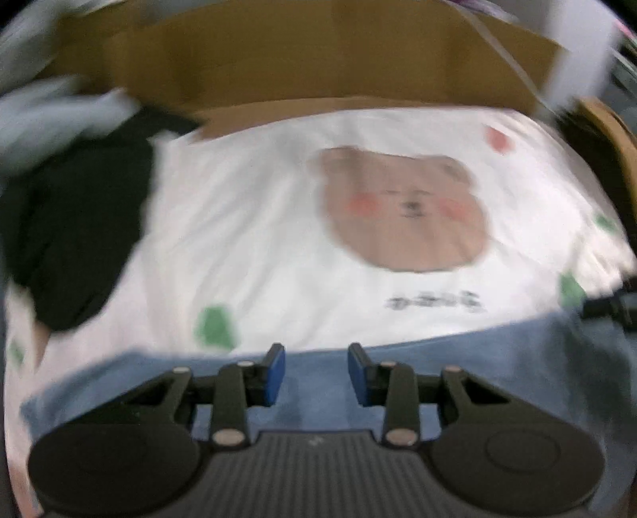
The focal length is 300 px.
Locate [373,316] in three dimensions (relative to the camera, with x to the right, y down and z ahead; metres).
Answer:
(0.048, 0.038, 0.265)

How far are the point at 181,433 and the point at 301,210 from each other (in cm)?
28.7

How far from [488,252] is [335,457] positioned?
0.324 metres

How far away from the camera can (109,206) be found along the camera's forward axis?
26.1 cm

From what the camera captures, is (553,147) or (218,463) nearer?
(218,463)

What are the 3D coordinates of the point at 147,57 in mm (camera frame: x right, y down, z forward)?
(-331, -417, 377)

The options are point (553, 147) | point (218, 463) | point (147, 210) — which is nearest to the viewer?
point (218, 463)

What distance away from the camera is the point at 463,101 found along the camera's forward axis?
475mm

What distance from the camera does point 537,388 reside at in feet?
0.696

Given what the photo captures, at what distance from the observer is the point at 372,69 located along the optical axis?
44.4cm

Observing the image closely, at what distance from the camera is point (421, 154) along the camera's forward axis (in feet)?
1.249

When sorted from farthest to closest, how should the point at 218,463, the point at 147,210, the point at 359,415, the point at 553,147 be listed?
the point at 553,147 > the point at 147,210 > the point at 359,415 > the point at 218,463

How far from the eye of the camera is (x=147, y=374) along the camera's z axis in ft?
0.610

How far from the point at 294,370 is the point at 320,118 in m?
0.378

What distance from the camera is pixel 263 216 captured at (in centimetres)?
31.5

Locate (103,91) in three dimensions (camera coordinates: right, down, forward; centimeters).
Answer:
(-43.9, -37.2, 38.8)

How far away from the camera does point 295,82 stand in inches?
18.54

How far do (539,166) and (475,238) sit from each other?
10.66 inches

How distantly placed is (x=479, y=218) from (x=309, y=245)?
0.217 metres

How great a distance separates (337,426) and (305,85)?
21.46 inches

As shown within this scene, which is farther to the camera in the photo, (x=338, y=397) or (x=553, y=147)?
(x=553, y=147)

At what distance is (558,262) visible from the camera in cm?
30.0

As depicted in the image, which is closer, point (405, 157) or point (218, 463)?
point (218, 463)
